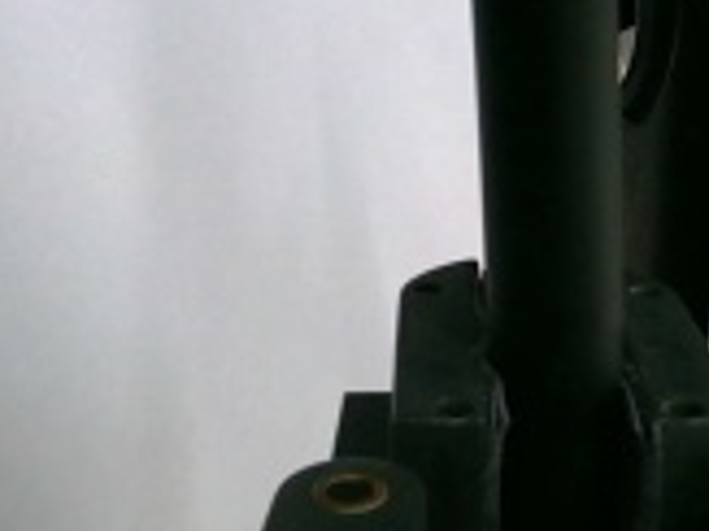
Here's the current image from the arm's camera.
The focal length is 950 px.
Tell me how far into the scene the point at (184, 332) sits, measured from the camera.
~23.5 centimetres
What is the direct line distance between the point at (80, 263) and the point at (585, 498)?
~16.1 centimetres
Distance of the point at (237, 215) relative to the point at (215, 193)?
~0.9 centimetres
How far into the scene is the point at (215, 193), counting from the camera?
~26.0 centimetres
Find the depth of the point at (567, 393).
~8.0 centimetres
